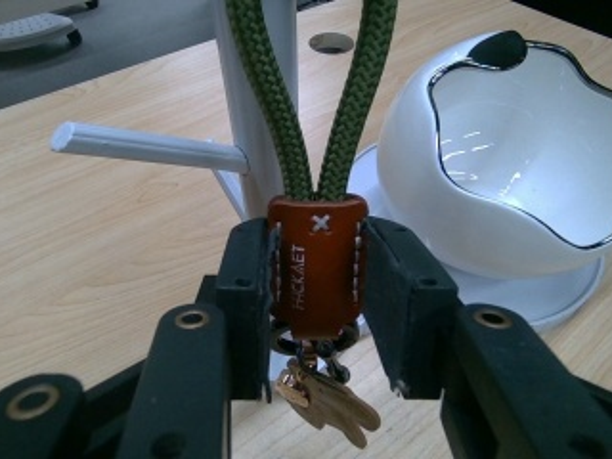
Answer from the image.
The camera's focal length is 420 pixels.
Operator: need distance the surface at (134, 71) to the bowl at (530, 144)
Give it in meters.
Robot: About 0.361 m
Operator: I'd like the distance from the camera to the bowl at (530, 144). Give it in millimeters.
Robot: About 274 mm
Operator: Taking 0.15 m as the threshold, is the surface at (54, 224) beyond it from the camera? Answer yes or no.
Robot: Yes
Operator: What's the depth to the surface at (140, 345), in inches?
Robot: About 8.9 in
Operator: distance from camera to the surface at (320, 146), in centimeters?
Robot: About 34.0 cm
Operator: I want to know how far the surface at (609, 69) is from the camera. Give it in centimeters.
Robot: About 42.4 cm
